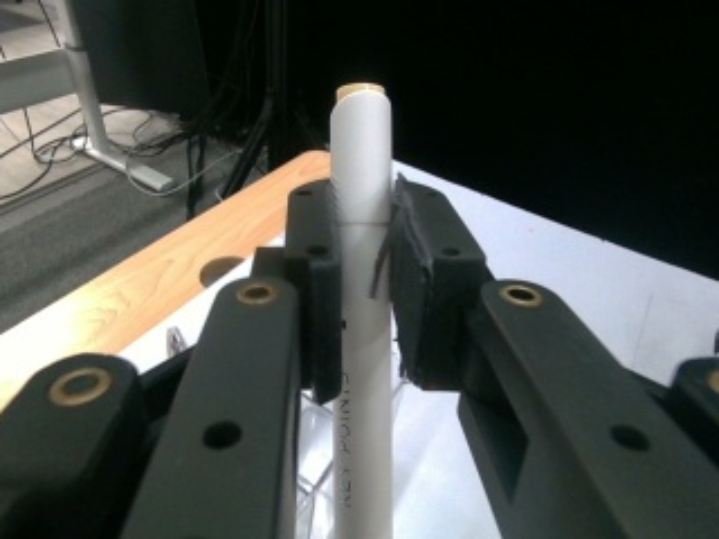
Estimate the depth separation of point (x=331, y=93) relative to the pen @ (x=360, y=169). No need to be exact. The extra depth of point (x=331, y=93) over the pen @ (x=360, y=169) is 122 cm.
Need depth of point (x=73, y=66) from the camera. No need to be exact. The camera sees point (x=73, y=66) at a depth of 147 cm.
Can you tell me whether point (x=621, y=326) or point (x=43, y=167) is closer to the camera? Of point (x=43, y=167) and point (x=621, y=326), the one nearer the lens is point (x=621, y=326).
